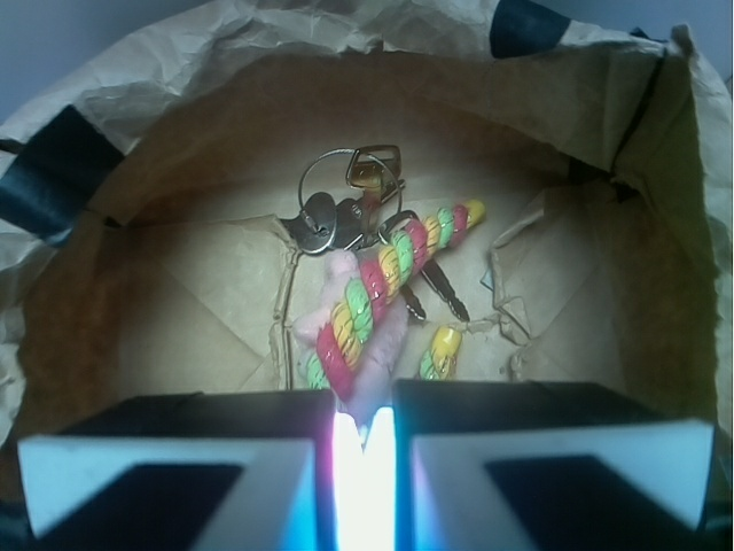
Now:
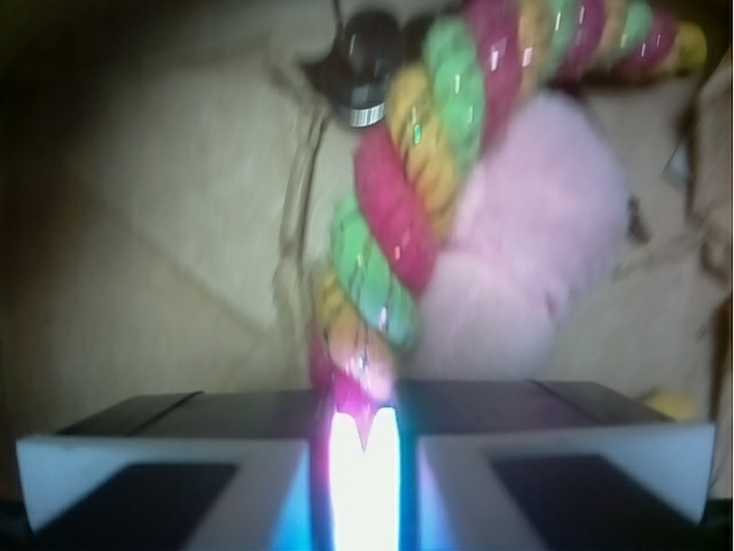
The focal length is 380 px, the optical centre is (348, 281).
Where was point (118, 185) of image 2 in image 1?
[192, 279]
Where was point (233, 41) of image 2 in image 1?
[256, 208]
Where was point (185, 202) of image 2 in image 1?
[227, 290]
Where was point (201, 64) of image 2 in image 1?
[239, 219]
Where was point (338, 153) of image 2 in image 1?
[306, 268]
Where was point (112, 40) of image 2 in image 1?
[192, 201]
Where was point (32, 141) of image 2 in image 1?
[144, 251]
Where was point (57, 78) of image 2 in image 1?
[159, 218]
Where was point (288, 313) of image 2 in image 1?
[276, 350]
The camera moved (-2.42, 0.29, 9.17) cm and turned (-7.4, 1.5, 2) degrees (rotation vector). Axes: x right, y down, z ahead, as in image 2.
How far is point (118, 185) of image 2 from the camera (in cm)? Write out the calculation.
Same point in image 1: (192, 279)
Lens distortion: too large to triangulate
Estimated depth ~ 9.8 cm
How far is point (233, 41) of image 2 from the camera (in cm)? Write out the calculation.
Same point in image 1: (256, 208)
Lens distortion: too large to triangulate
Estimated depth ~ 9.7 cm
